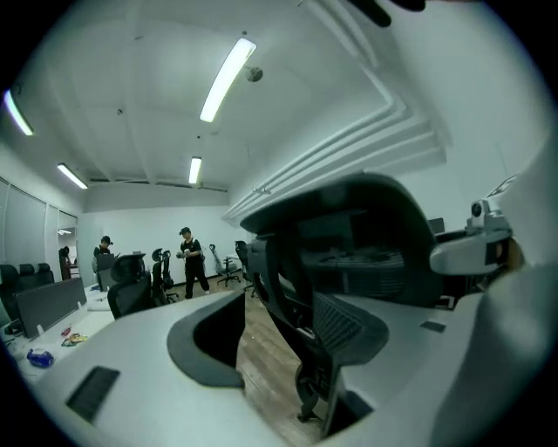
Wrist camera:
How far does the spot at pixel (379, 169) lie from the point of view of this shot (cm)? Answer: 127.5 cm
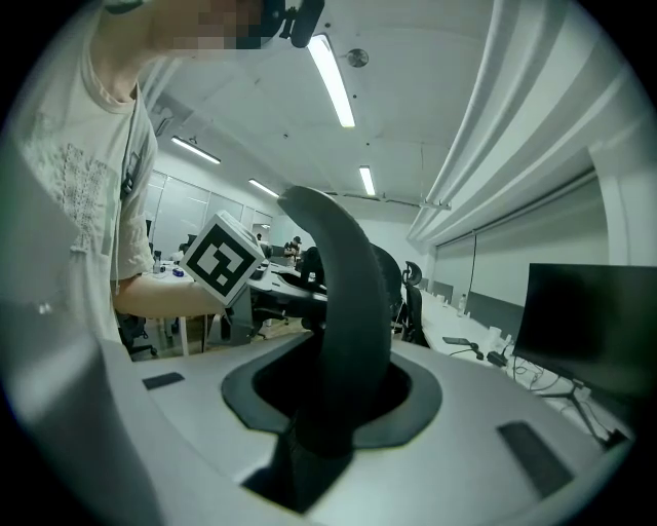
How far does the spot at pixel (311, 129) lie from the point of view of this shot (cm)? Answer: 226.9 cm
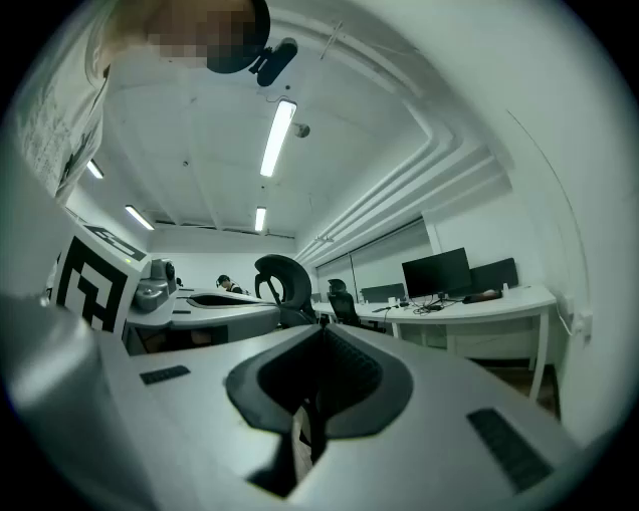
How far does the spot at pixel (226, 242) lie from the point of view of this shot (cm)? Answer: 407.4 cm
